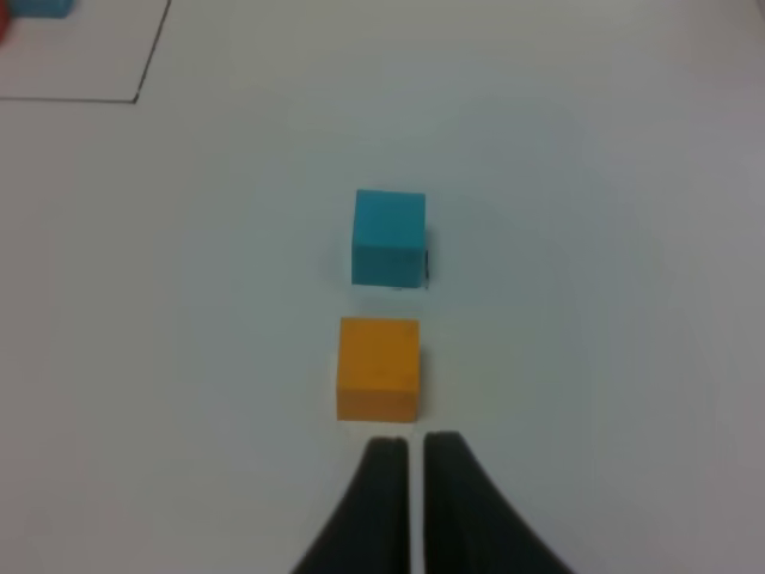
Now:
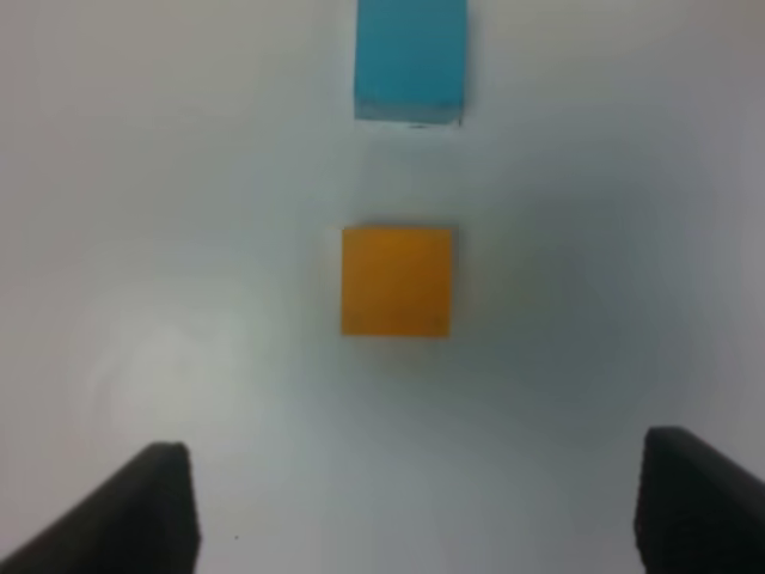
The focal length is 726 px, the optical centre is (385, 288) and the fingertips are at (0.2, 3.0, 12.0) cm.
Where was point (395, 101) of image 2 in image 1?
[379, 249]
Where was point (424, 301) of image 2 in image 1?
[400, 359]
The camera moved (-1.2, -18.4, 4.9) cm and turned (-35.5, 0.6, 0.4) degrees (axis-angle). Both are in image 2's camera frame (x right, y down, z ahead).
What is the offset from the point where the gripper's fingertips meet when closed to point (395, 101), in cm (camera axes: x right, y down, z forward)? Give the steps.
Same point in image 1: (379, 249)
Lens distortion: small
With the camera's turn undone = (379, 249) rotated by (35.5, -0.6, -0.4) degrees = (366, -291)
Parallax in y = -291 - 101 = -392 px
Pixels from centre = -291 - 288 = -579 px
Depth = (focal length * move down - pixels from centre * move ahead) / parallax = (726 * (-18.4) - (-579) * 4.9) / (-392) = (-13358.4 - (-2837.1)) / (-392) = -10521.3 / (-392) = 26.8 cm
Right of the camera = (x - centre x) * depth / focal length = (395 - 385) * 26.8 / 726 = 0.4 cm
Down from the camera = (y - centre y) * depth / focal length = (101 - 288) * 26.8 / 726 = -6.9 cm
From the fingertips = (right, down, depth) - fingertips = (0.4, -6.9, 26.8) - (0.2, 3.0, 12.0) = (0.2, -9.9, 14.8) cm
Between the fingers? no
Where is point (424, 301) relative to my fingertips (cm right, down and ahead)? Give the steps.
Same point in image 1: (400, 359)
Lens distortion: small
With the camera's turn undone = (400, 359) rotated by (35.5, -0.6, -0.4) degrees = (393, -130)
Parallax in y = -130 - 301 = -431 px
Pixels from centre = -130 - 288 = -418 px
Depth = (focal length * move down - pixels from centre * move ahead) / parallax = (726 * (-18.4) - (-418) * 4.9) / (-431) = (-13358.4 - (-2048.2)) / (-431) = -11310.2 / (-431) = 26.2 cm
Right of the camera = (x - centre x) * depth / focal length = (424 - 385) * 26.2 / 726 = 1.4 cm
Down from the camera = (y - centre y) * depth / focal length = (301 - 288) * 26.2 / 726 = 0.5 cm
From the fingertips = (right, down, depth) - fingertips = (1.4, 0.5, 26.2) - (0.2, 3.0, 12.0) = (1.2, -2.5, 14.2) cm
Between the fingers? no
